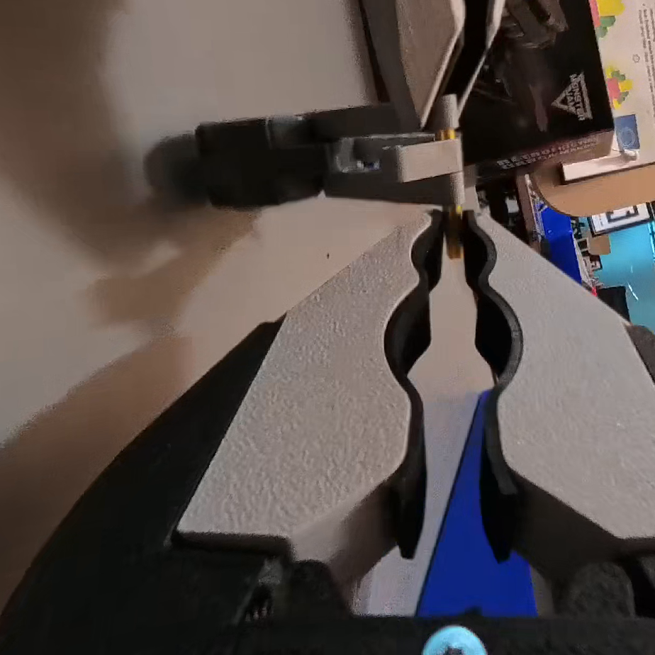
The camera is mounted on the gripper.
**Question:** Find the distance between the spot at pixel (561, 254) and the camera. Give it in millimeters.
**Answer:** Around 1727 millimeters

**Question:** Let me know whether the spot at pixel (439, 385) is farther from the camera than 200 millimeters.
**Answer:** Yes

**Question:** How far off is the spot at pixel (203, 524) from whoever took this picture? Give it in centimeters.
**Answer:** Around 7 centimeters

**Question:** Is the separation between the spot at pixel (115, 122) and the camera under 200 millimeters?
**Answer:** Yes

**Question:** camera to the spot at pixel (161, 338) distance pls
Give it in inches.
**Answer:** Around 6 inches

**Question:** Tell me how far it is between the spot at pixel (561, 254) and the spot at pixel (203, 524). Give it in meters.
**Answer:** Around 1.85 meters

